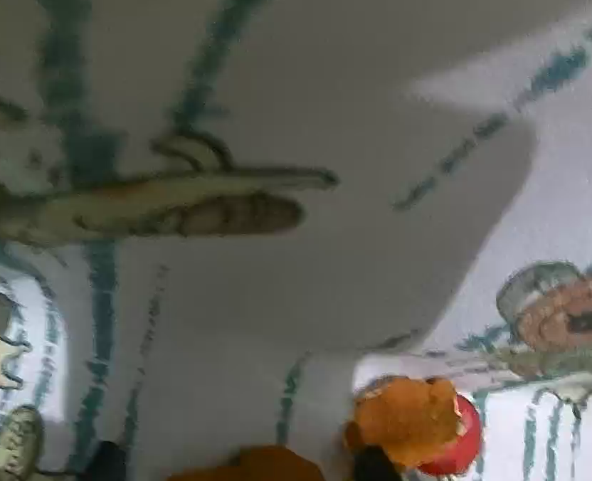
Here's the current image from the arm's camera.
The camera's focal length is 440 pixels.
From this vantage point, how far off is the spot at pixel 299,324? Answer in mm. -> Approximately 105 mm.
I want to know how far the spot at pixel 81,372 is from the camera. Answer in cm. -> The camera is 11.6 cm from the spot at pixel 81,372.
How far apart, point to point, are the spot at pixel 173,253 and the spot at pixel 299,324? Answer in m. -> That's roughly 0.038 m.
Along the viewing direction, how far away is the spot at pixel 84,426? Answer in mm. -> The camera is 109 mm from the spot at pixel 84,426.
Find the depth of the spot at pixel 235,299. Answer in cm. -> 10.0 cm from the camera.
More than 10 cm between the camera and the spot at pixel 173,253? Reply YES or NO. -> NO
